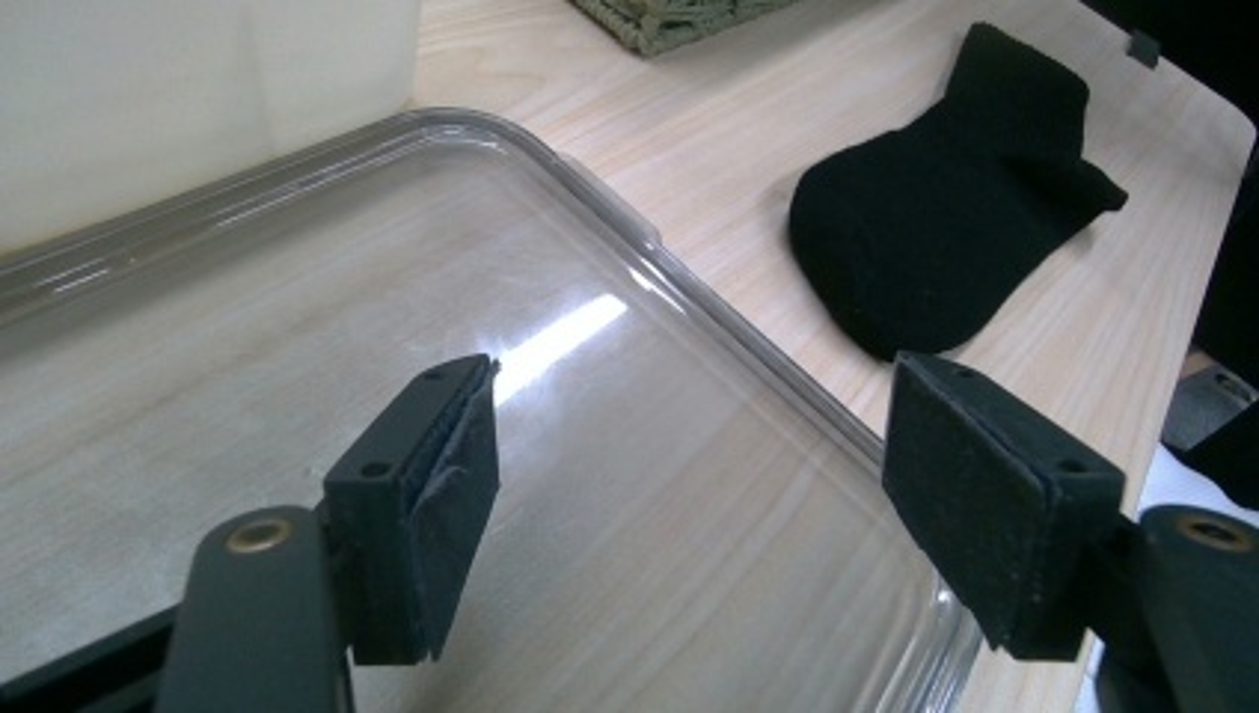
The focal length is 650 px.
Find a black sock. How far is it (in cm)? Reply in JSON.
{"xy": [951, 224], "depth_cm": 24.4}
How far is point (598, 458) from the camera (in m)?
0.154
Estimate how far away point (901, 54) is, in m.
0.318
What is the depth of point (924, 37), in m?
0.338
